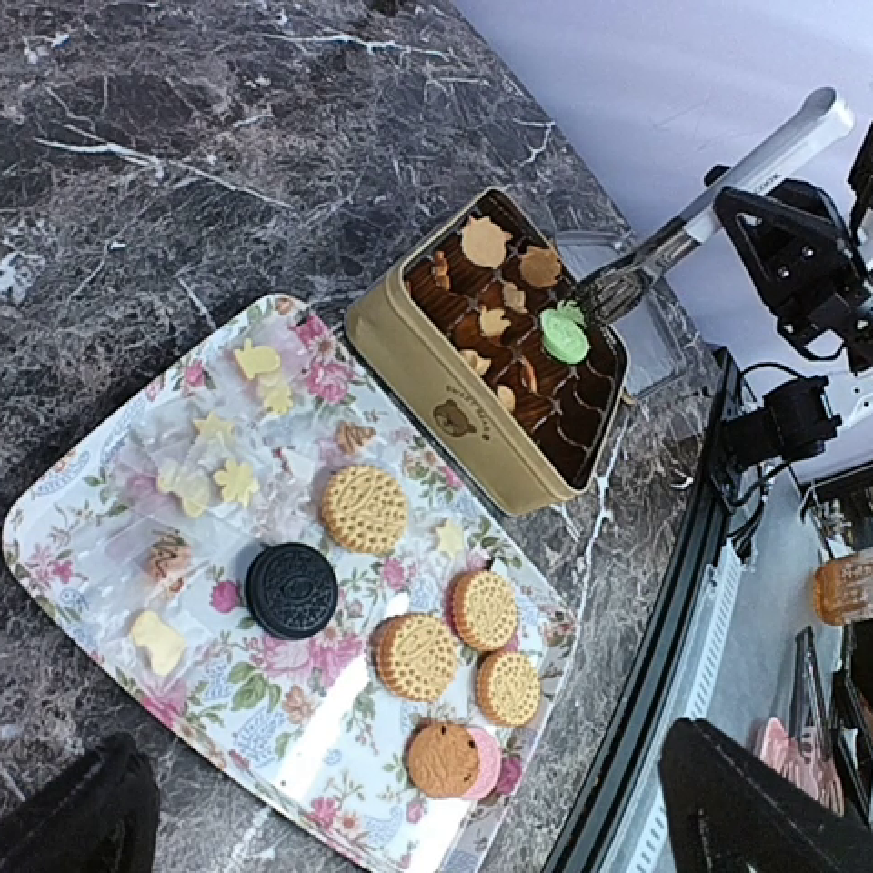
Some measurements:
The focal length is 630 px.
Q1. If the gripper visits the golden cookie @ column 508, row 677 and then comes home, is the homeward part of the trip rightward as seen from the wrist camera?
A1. No

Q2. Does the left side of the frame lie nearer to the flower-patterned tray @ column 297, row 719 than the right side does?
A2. Yes

